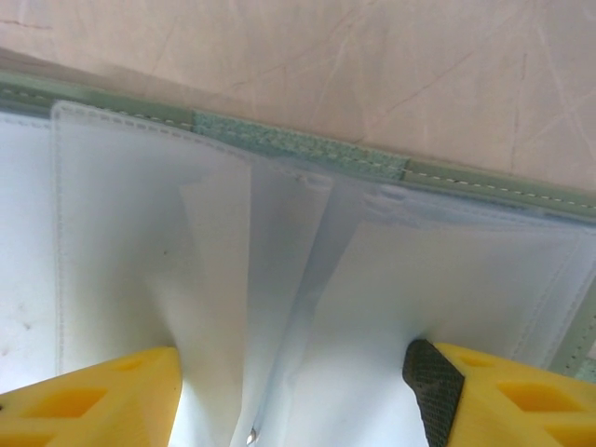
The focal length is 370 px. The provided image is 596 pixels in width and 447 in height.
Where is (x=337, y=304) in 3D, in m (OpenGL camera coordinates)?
(0.011, -0.019, -0.089)

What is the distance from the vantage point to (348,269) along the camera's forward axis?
0.09 meters

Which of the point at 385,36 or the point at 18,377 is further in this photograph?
the point at 18,377

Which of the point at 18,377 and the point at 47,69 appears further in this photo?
the point at 18,377

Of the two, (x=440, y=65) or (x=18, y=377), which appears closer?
(x=440, y=65)

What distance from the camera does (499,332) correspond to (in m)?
0.09

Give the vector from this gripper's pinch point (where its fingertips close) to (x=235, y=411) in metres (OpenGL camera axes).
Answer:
(-0.018, -0.016, -0.007)

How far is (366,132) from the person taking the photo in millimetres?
74

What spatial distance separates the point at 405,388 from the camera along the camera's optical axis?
0.10 meters

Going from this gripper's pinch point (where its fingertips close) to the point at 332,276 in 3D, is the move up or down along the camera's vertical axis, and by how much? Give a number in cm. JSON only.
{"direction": "up", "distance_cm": 2.3}

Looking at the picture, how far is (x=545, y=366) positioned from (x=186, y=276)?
0.10 meters

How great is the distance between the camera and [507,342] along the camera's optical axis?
9.5 centimetres

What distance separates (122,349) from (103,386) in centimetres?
2.2

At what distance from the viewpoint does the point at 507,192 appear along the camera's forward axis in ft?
0.26

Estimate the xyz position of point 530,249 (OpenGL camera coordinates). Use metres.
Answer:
(0.055, -0.006, -0.084)

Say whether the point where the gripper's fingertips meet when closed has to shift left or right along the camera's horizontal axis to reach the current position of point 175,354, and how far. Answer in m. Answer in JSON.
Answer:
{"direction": "left", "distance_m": 0.030}

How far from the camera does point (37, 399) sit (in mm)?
64

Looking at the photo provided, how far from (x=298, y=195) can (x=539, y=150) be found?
0.05 metres

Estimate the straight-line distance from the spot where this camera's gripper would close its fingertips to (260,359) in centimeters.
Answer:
1.0

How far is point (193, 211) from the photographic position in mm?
81

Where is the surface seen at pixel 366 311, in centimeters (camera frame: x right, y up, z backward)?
(1.8, -2.1, -9.0)

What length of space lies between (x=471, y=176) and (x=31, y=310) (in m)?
0.10

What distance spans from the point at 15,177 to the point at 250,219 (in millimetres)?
49

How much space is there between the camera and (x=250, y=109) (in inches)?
2.86

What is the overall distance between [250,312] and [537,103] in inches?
2.95
